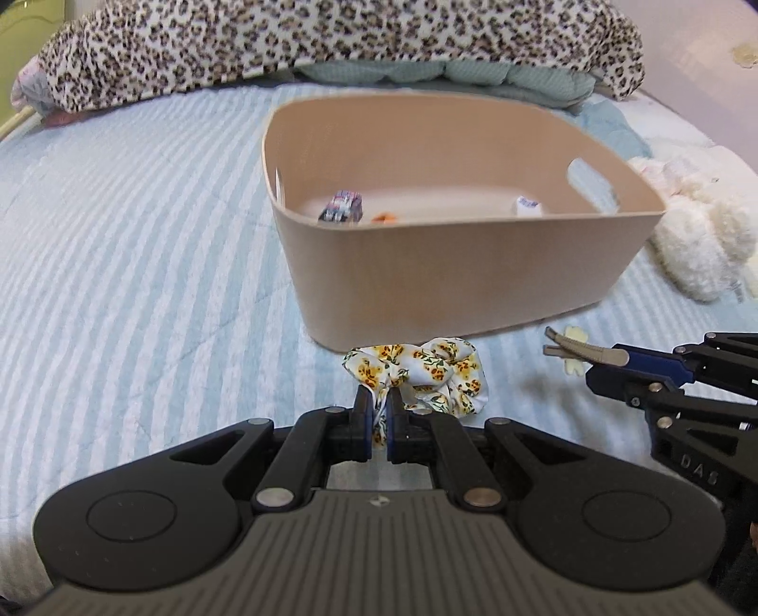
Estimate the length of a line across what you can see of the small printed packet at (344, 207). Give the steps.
True span: about 3.5 cm
Endpoints: (325, 207), (362, 207)
Span in the image = 362 - 325 = 37 px
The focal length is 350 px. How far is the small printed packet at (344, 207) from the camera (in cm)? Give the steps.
Depth = focal length * true span / span in the image = 350 * 3.5 / 37 = 33.1 cm
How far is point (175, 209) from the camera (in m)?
0.309
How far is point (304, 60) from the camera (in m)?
0.531
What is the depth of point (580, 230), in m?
0.174
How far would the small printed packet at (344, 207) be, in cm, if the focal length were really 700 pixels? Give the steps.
Depth = focal length * true span / span in the image = 700 * 3.5 / 37 = 66.2 cm
